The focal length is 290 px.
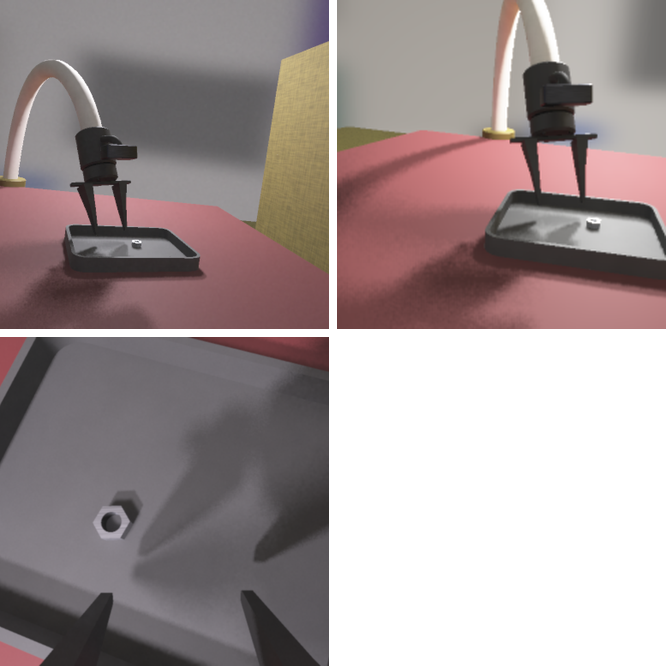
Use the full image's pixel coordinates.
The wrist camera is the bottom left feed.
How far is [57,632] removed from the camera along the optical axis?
0.466 feet

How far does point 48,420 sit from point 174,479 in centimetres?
8.1

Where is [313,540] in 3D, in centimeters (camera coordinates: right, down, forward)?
(7.4, 1.9, 13.9)

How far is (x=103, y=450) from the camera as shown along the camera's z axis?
163 millimetres

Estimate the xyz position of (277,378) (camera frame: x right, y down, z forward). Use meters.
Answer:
(0.060, -0.065, 0.151)

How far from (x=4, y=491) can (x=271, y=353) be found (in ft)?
0.568

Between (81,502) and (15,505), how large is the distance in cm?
3.6

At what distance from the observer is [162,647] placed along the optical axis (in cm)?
13.5

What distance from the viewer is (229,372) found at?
0.522ft

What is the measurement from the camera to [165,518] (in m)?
0.150

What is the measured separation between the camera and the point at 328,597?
0.434ft

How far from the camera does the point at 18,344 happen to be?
19.0cm

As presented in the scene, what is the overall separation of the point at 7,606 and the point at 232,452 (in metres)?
0.139

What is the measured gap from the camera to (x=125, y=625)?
0.139 metres

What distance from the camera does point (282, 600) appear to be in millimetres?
134

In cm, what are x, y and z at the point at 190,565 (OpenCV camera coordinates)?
(1.3, 3.2, 14.3)

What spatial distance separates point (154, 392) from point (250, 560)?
0.353 feet
